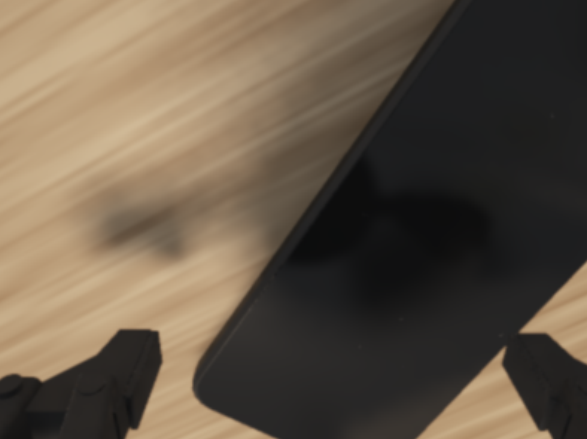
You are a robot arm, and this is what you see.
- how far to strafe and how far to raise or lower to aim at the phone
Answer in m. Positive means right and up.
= [0.03, 0.02]
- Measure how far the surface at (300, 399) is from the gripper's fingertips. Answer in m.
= 0.04
